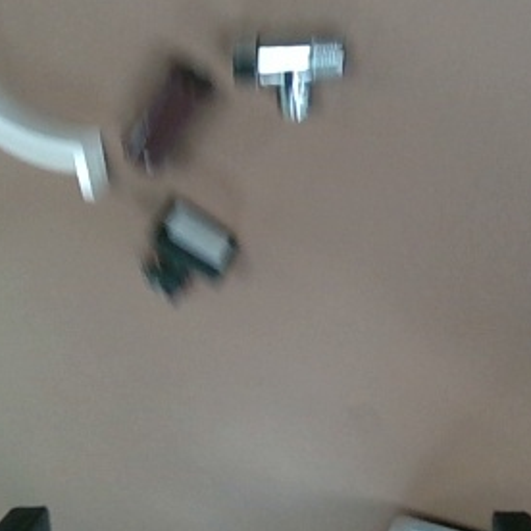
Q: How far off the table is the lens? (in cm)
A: 39 cm
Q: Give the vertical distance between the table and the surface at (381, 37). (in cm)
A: 0 cm
